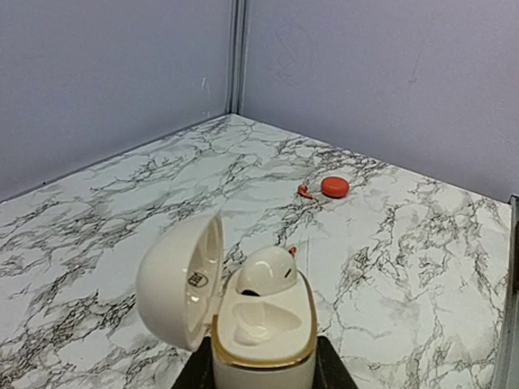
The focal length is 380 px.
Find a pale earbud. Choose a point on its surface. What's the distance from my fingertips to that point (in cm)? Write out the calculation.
Where the fingertips would meet: at (264, 352), depth ≈ 9.3 cm
Pale earbud: at (267, 272), depth ≈ 9.5 cm
Ahead = object depth − fingertip depth = 9.5 − 9.3 = 0.2 cm
Right of the fingertips ≈ 0.1 cm
Down from the fingertips ≈ -2.3 cm
Total distance = √(ahead² + right² + down²) = √(0.2² + 0.1² + (-2.3)²) = 2.3 cm
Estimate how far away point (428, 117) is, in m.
0.74
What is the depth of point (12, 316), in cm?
33.5
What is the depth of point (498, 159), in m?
0.68
